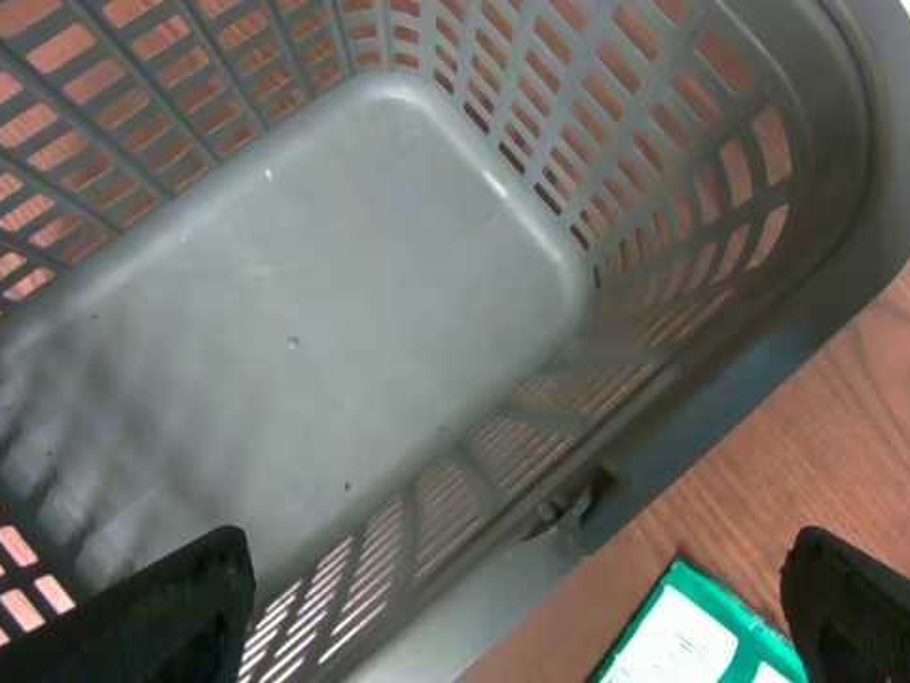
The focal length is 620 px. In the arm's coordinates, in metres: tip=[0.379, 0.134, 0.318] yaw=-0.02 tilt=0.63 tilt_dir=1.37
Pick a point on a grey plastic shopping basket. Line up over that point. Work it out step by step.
Grey plastic shopping basket: at (349, 249)
Going straight down, the gripper lands at: (450, 471)
Offset right in the image ~ -0.072 m
Offset up in the image ~ 0.147 m
Image right, in the arm's axes = (cos(yaw), sin(yaw)) = (cos(-0.02), sin(-0.02)) = (1.000, -0.020)
Image up, in the arm's axes = (-sin(yaw), cos(yaw)) = (0.020, 1.000)
Move = offset right * image right + offset up * image up = -0.072 * (1.000, -0.020) + 0.147 * (0.020, 1.000) = (-0.069, 0.148) m
Target = tip + move = (0.379, 0.134) + (-0.069, 0.148) = (0.310, 0.282) m
Length of the move = sqrt((-0.069)**2 + 0.148**2) = 0.163 m
Lined up to begin with (within 0.02 m)? 0.163 >= 0.02, so no
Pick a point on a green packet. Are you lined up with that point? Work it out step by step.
Green packet: at (694, 638)
Going straight down, the gripper lands at: (450, 471)
Offset right in the image ~ 0.164 m
Offset up in the image ~ -0.109 m
Image right, in the arm's axes = (cos(yaw), sin(yaw)) = (cos(-0.02), sin(-0.02)) = (1.000, -0.020)
Image up, in the arm's axes = (-sin(yaw), cos(yaw)) = (0.020, 1.000)
Move = offset right * image right + offset up * image up = 0.164 * (1.000, -0.020) + (-0.109) * (0.020, 1.000) = (0.162, -0.112) m
Target = tip + move = (0.379, 0.134) + (0.162, -0.112) = (0.541, 0.022) m
Length of the move = sqrt(0.162**2 + (-0.112)**2) = 0.197 m
Lined up (within 0.02 m)? 0.197 >= 0.02, so no
